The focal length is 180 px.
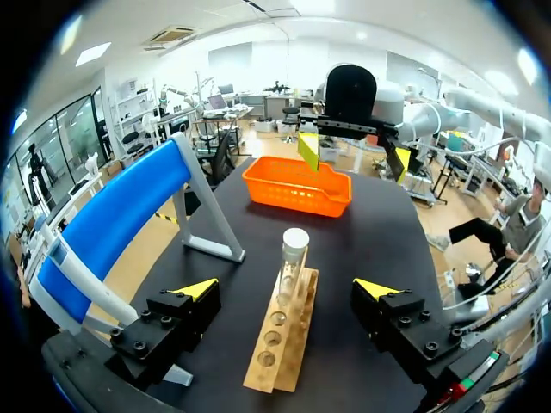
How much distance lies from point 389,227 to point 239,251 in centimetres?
41.0

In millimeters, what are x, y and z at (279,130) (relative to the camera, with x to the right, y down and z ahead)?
(-95, -1717, 3400)

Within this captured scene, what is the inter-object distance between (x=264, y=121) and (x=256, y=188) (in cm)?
348.3

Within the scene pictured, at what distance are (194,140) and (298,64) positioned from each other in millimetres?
3447

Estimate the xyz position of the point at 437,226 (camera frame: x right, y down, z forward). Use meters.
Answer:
(1.738, 0.126, 1.525)

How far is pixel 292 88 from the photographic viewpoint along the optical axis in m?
4.122

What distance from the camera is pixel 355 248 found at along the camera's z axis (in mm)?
413

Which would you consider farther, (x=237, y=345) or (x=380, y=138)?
(x=237, y=345)

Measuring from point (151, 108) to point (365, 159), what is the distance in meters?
4.900

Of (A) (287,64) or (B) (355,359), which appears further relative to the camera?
(A) (287,64)

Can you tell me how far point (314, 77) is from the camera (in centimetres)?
374.6

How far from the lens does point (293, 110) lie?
114.94 inches

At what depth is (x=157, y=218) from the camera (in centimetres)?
159.0

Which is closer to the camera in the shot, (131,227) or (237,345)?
(131,227)

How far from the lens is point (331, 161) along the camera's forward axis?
2.427m

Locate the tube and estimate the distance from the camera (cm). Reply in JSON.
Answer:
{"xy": [293, 257], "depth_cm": 15.4}

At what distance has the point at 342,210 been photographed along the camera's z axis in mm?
467

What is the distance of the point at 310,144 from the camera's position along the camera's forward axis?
0.556 ft
